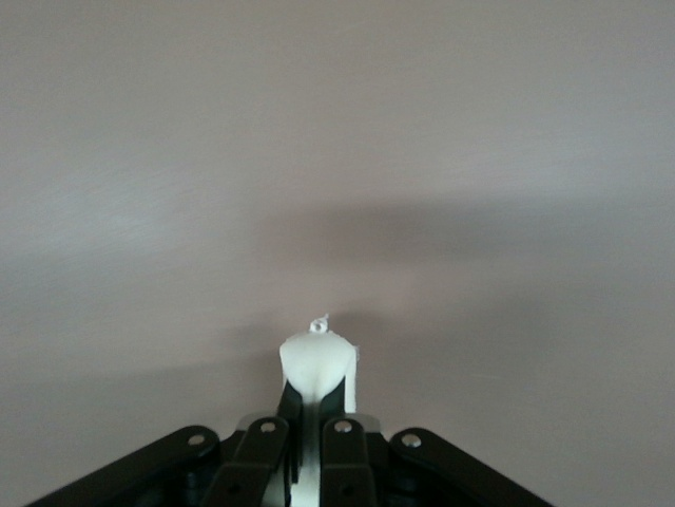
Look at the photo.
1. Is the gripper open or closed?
The gripper looks closed, or nearly so.
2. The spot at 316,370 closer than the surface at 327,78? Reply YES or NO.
YES
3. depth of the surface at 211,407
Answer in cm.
19.6 centimetres
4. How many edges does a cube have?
Twelve edges
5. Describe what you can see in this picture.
A black robot gripper with something white at its tip is in front of a plain, slightly shiny greyish surface with soft shadows.
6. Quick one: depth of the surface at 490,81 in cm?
19.5 centimetres
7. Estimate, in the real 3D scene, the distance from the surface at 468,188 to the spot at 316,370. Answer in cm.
11.6 centimetres
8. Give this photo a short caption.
Robot gripper over a plain grey surface
